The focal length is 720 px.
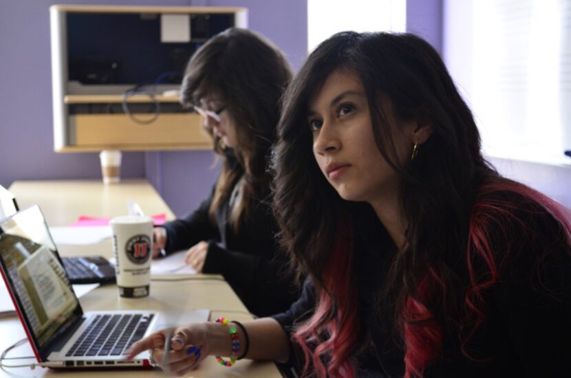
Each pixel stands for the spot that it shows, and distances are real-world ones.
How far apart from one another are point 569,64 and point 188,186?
2.28 meters

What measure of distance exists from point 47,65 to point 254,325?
275 cm

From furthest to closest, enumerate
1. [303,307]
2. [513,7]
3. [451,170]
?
[513,7], [303,307], [451,170]

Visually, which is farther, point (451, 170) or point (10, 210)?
point (10, 210)

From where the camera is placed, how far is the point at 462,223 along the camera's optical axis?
1004 millimetres

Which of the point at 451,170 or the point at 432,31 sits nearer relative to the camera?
the point at 451,170

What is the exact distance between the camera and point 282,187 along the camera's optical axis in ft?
4.17

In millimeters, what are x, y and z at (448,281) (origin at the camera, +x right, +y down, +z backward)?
(222, 127, -983)

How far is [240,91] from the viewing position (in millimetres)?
1814

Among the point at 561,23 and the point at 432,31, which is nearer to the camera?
the point at 561,23

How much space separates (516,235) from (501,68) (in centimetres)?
146

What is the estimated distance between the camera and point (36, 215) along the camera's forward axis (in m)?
1.31

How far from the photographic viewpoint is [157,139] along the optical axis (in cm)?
339

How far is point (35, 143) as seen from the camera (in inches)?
143

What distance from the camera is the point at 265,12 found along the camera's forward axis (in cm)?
369

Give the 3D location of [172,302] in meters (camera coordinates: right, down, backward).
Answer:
(-0.23, 0.23, -1.45)

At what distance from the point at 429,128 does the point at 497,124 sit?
135cm

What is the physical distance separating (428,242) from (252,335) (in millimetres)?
345

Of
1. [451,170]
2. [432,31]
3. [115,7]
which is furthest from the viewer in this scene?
[115,7]

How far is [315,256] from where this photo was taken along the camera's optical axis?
1.23 m

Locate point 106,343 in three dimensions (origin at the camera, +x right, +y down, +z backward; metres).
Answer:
(-0.28, 0.25, -1.14)

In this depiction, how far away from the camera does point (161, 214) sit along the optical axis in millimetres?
2438

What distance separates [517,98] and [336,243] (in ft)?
3.88
